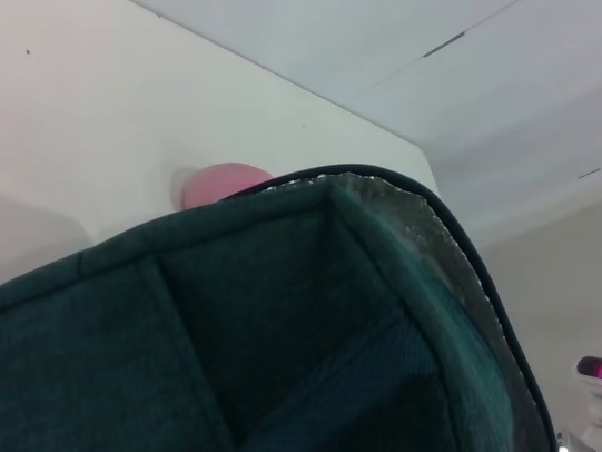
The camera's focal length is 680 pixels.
Determine the distance from point (479,98) to point (79,153). (Unit: cm) Format: JSON
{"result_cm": 54.8}
What depth would a depth sensor at the camera report for point (523,217)? (Unit: cm) Format: JSON
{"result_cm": 147.9}
In this picture, how far from the camera is point (443,92)? (Unit: cm) Format: JSON
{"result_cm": 76.6}
